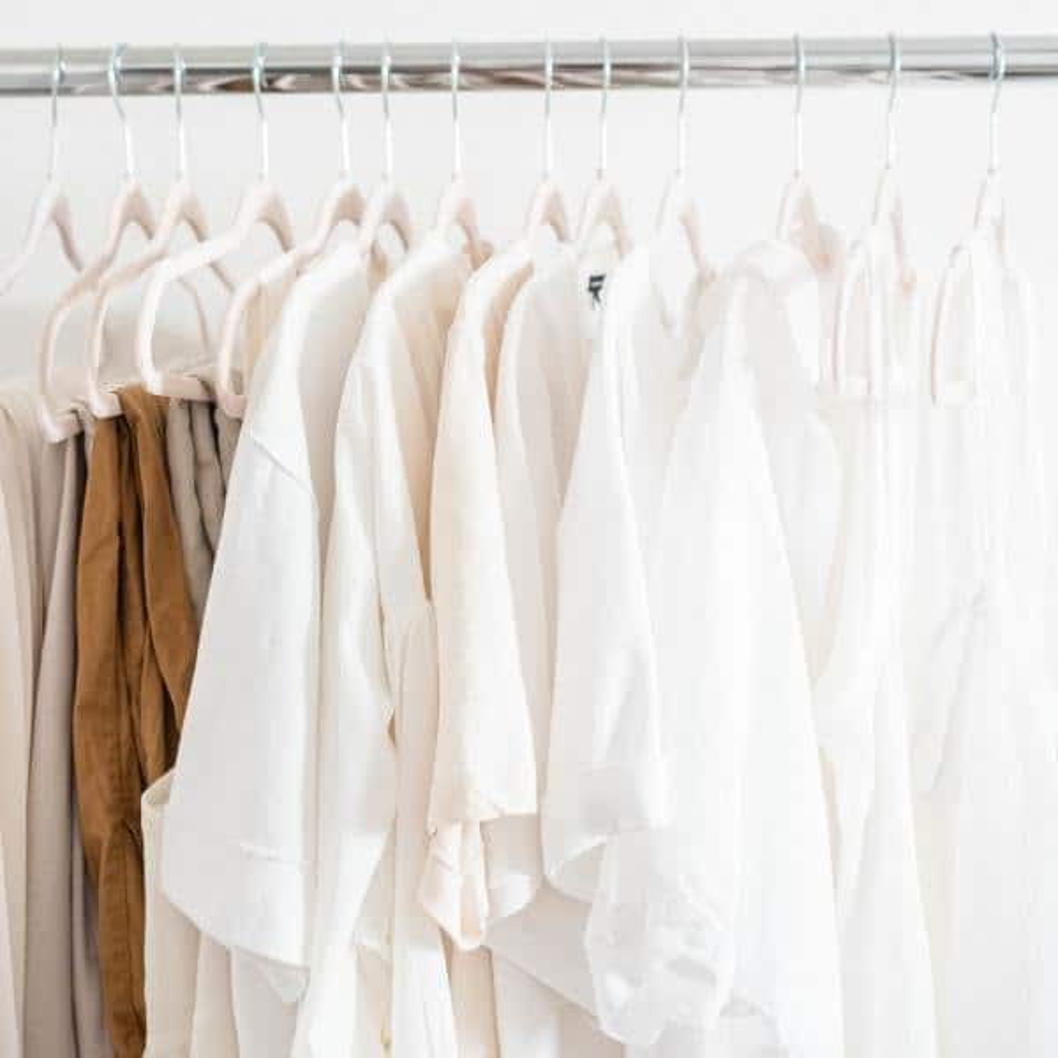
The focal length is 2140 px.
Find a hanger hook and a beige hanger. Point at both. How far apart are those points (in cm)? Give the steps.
Hanger hook: pixel (995, 106), depth ~ 141.5 cm
Beige hanger: pixel (94, 270), depth ~ 137.2 cm
Offset in the image plane ~ 59.7 cm
Depth offset = 141.5 - 137.2 = 4.3 cm
Straight-line distance = sqrt(offset in the image plane**2 + depth offset**2) = sqrt(59.7**2 + 4.3**2) = 59.9 cm
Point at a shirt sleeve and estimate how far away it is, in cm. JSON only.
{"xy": [348, 734], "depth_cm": 126.2}
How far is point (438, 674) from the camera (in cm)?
127.2
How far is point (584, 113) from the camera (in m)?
1.79
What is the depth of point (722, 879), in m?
1.24
